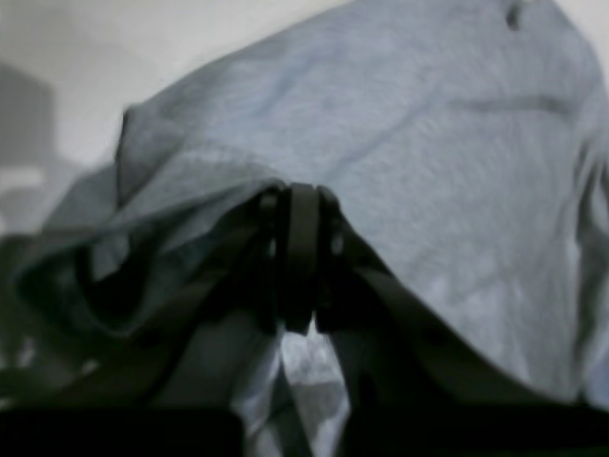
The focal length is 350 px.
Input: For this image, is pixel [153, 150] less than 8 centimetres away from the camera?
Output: nope
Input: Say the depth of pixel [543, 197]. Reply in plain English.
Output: Estimated at 38.3 centimetres.
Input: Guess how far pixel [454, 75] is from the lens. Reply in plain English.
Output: I'd say 29.6 centimetres.
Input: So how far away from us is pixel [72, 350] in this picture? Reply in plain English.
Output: Pixel [72, 350] sits about 13.9 centimetres away.
